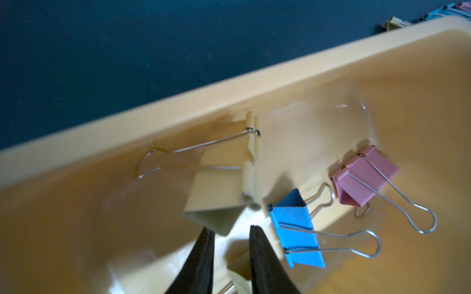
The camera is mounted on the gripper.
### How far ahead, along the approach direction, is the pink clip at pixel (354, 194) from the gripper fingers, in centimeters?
3.7 centimeters

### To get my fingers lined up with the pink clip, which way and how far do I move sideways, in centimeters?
right by 9.6 centimeters

